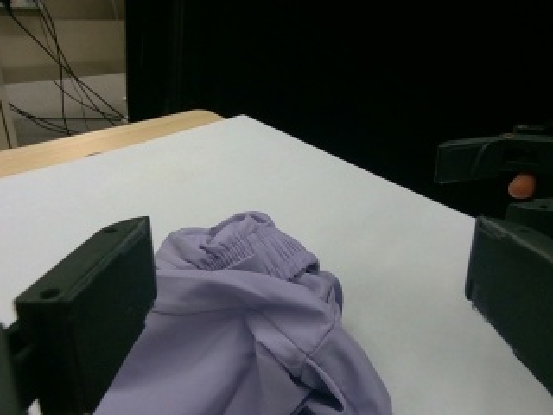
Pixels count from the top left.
Operator: How far away does point [82, 33] sit from the point where this was shot? In metres, please. Digits only.
Robot: 1.58
Operator: Range to the garment located at [251, 331]? In metres, please. Digits only.
Robot: 0.19
Operator: Find the distance between point [334, 389] and the camera. In metres, please. Digits only.
Robot: 0.17
Operator: Distance of point [133, 108] from the lens? In metres, please. Digits only.
Robot: 1.46
